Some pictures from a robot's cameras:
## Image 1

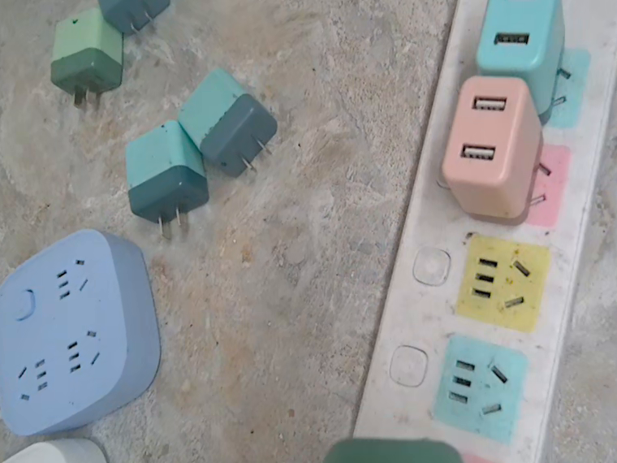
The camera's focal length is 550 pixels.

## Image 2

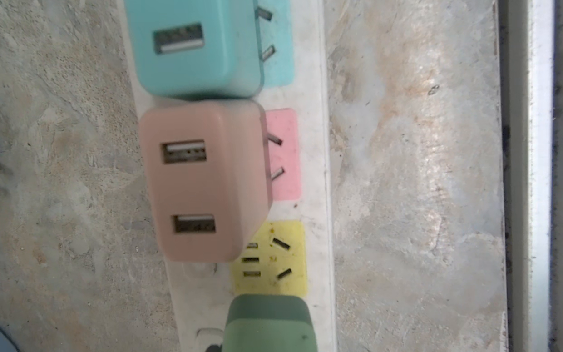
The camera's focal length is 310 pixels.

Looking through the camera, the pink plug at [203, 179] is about 7.6 cm away.
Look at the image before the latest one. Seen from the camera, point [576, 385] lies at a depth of 22.5 cm.
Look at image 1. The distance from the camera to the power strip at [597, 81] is 22.2 cm.
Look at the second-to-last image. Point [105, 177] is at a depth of 39.0 cm.
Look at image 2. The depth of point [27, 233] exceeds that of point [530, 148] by 3.6 cm.
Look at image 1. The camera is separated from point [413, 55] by 30.1 cm.
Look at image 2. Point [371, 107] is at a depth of 14.4 cm.
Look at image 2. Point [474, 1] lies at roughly 13.2 cm from the camera.
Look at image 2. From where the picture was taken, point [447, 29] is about 13.4 cm away.
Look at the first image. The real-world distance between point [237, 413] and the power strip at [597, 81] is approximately 23.6 cm.
